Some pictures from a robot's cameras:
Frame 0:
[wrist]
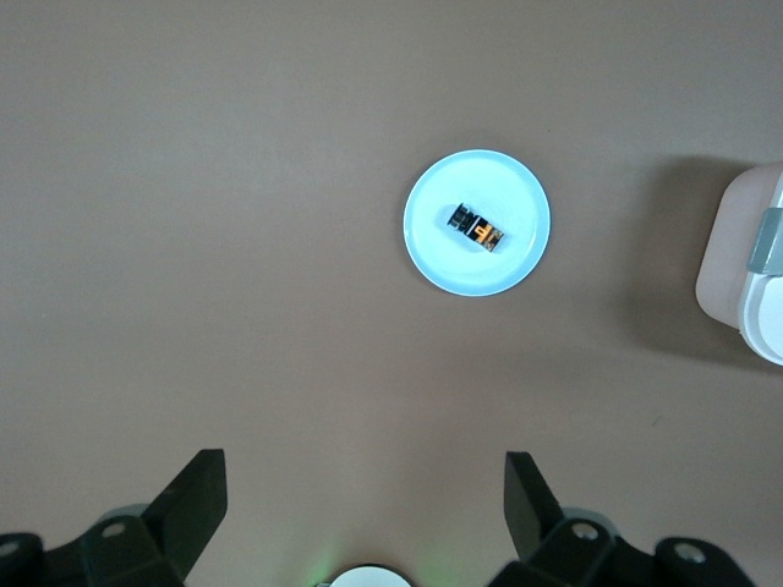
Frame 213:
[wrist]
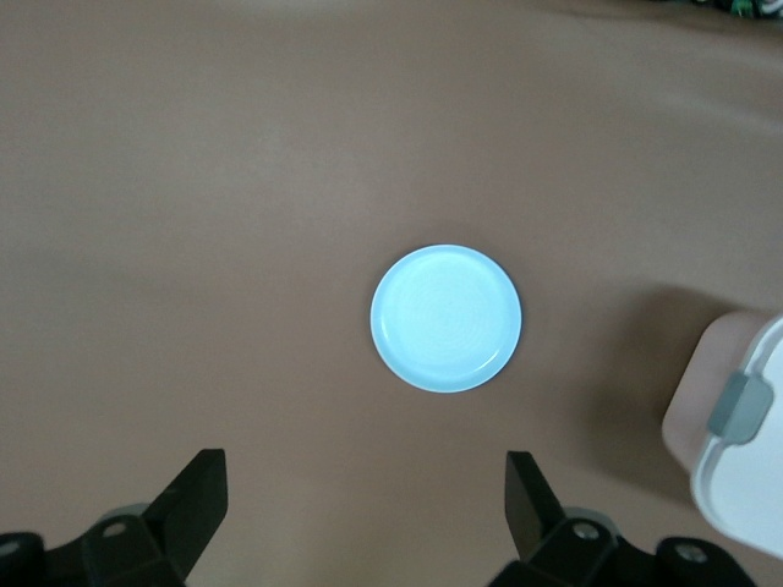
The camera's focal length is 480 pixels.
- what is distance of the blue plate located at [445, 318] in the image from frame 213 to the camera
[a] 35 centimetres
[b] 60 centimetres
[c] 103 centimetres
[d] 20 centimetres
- b
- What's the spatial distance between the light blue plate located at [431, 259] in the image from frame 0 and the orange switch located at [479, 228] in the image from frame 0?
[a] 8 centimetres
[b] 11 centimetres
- a
